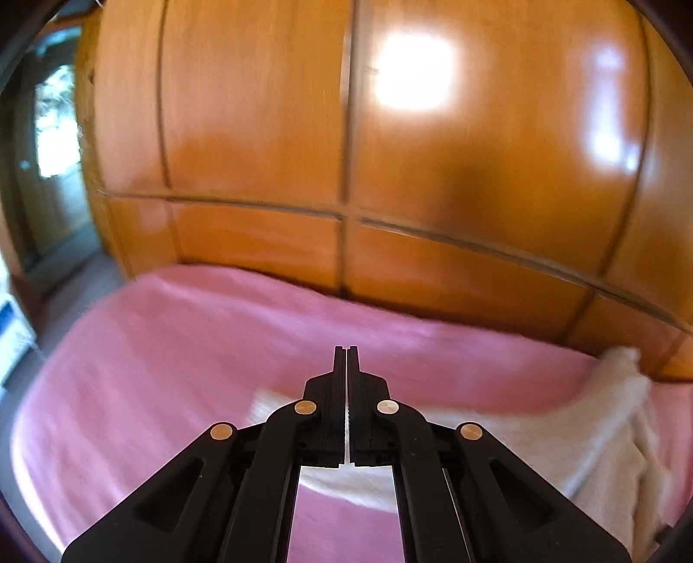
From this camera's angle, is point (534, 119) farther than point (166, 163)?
No

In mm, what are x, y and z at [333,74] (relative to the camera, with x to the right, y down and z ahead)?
(-16, -242, 230)

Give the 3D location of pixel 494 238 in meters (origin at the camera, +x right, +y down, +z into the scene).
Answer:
(0.189, -0.063, 0.299)

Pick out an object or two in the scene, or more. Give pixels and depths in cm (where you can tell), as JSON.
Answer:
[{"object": "pink cover", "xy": [173, 368], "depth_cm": 26.5}, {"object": "garment", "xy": [563, 438]}, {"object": "doorway", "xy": [48, 152]}, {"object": "glossy wooden wardrobe", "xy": [347, 173], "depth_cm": 30.9}]

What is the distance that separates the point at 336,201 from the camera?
13.27 inches

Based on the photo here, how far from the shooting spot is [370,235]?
0.355 m

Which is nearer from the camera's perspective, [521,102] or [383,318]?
[521,102]

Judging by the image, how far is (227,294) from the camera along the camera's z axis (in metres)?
0.369

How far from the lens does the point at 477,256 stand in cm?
32.2

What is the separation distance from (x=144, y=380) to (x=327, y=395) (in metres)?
0.301

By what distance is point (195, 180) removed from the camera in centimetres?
37.2

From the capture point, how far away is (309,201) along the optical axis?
0.347 metres

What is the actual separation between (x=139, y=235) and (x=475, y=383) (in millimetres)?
768

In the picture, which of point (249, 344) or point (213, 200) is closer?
point (249, 344)

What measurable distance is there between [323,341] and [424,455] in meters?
0.266

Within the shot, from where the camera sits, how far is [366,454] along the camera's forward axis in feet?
0.208

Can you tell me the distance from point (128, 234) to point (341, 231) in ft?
2.013

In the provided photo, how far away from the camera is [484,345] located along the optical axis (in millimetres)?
307
